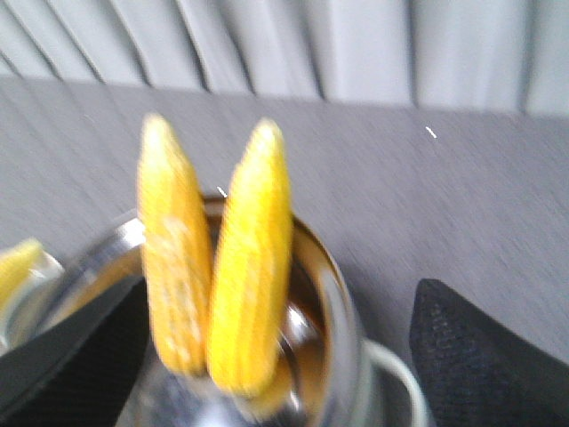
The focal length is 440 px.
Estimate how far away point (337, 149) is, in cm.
56.6
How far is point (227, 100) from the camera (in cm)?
70.3
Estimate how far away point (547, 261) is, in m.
0.397
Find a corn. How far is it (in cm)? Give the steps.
Location: (176, 248)
Opposite edges: (166, 121), (186, 374)
Span in the image = √((186 − 166)² + (374 − 121)²) = 254 px
Physical span ≈ 18.3 cm
Depth = focal length × physical span ÷ span in the image = 440 × 18.3 ÷ 254 = 31.7 cm
